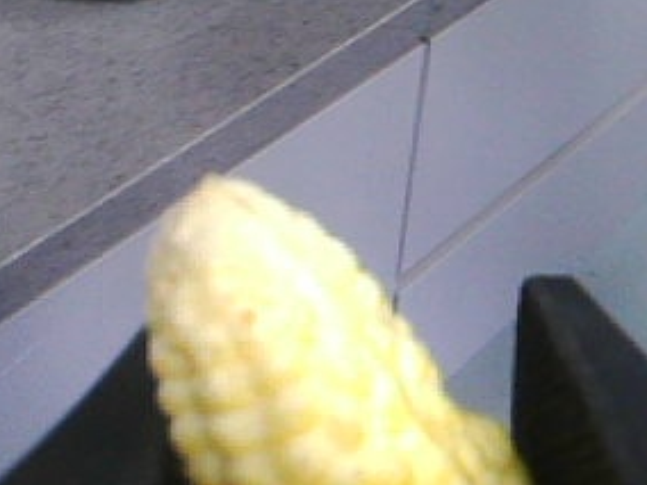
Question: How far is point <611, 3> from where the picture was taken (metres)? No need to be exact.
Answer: Depth: 0.97 metres.

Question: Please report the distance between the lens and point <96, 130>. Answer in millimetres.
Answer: It's about 654 millimetres away.

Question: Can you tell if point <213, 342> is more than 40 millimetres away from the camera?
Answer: Yes.

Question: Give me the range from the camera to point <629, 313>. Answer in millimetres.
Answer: Its depth is about 1571 millimetres.

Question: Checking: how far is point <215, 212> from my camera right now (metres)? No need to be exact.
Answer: Maybe 0.10 metres.

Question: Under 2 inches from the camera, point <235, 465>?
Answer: No.

